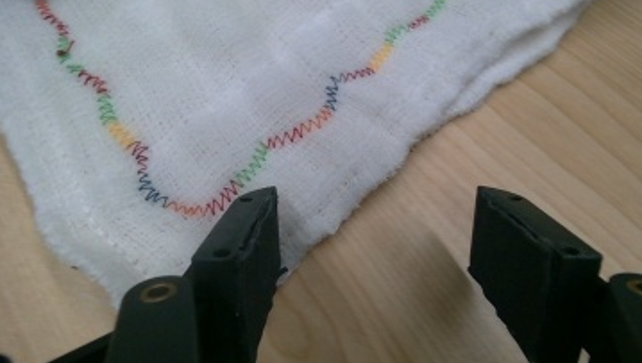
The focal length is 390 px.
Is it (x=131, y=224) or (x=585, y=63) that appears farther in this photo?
(x=585, y=63)

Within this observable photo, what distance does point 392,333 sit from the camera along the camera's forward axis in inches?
4.04

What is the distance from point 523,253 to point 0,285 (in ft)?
0.420

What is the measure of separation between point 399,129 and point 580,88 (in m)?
0.074

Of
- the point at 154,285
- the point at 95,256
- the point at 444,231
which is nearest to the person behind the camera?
the point at 154,285

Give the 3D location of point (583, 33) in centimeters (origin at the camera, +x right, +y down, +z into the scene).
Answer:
(10.6, -6.0, 15.1)

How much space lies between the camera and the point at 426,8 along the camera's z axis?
0.149 m

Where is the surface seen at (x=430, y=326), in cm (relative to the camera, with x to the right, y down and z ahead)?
(3.0, 3.9, 10.3)

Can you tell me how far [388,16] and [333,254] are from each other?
3.63 inches

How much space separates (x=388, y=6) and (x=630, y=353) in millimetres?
133

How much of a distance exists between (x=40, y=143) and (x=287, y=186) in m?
0.075

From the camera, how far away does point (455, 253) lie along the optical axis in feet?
0.368

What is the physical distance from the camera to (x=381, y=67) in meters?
0.136

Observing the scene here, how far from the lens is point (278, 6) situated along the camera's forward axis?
0.478 feet

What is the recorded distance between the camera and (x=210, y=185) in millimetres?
99

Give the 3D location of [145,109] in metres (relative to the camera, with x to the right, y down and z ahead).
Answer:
(-0.048, -0.020, 0.109)

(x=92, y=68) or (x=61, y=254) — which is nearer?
(x=61, y=254)

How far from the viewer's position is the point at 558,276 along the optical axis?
62 millimetres

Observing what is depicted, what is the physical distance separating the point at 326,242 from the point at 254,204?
0.115 ft

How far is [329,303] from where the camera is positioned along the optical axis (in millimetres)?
106

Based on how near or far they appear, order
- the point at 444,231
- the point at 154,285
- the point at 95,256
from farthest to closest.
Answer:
the point at 444,231 → the point at 95,256 → the point at 154,285

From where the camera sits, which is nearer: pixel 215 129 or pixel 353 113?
pixel 215 129

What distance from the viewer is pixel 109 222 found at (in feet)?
0.310
